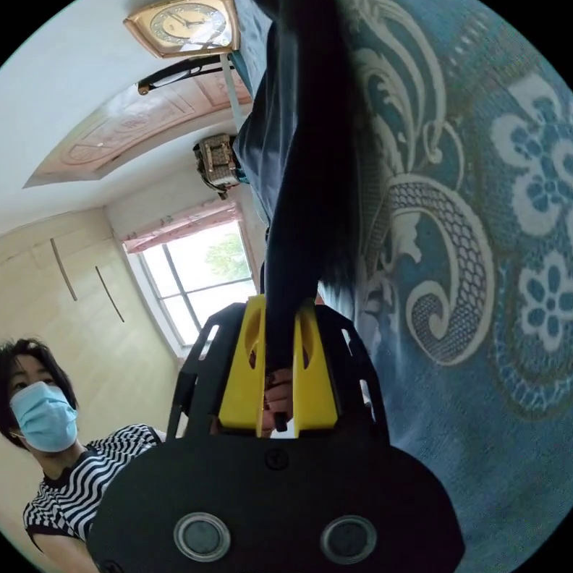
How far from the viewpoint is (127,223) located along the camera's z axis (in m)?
2.894

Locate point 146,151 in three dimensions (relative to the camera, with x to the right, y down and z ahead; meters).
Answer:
(-1.439, -1.455, 1.562)

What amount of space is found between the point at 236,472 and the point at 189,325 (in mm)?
4757

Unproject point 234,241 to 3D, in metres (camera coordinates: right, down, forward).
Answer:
(-0.882, -0.775, 3.330)

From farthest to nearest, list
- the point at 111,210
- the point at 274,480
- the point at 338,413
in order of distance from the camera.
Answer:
the point at 111,210, the point at 338,413, the point at 274,480

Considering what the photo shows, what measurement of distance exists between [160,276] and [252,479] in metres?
4.405

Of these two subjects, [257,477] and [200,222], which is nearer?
[257,477]

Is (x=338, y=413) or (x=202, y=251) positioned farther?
(x=202, y=251)

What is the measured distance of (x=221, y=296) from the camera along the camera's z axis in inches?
152.17

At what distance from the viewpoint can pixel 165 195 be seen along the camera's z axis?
277.0 centimetres

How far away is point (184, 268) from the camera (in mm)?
3547

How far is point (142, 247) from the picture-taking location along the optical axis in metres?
3.088

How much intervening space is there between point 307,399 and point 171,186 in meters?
3.613

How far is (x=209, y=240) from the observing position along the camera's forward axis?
3.305m

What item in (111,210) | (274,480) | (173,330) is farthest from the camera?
(173,330)

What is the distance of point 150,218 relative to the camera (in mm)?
2899

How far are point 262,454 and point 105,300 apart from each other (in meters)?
3.926

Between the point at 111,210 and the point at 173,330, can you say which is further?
the point at 173,330

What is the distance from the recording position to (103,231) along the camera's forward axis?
2.653m

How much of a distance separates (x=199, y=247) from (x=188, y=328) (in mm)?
1971

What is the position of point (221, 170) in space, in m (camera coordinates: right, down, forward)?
(-0.700, -1.282, 1.966)

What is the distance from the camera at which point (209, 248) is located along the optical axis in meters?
3.379

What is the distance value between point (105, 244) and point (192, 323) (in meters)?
2.430
